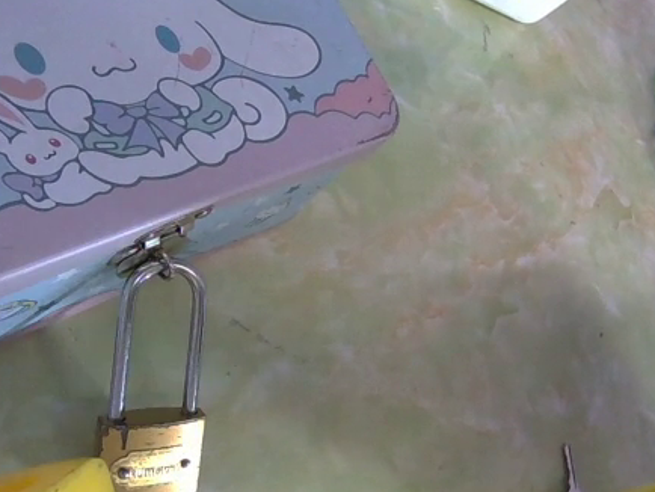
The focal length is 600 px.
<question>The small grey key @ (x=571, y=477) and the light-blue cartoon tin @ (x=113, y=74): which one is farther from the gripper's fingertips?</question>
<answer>The small grey key.</answer>
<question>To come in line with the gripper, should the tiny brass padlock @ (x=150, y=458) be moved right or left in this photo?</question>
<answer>Right.</answer>
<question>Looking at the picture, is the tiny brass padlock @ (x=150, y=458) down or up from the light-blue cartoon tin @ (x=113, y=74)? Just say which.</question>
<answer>Down.</answer>
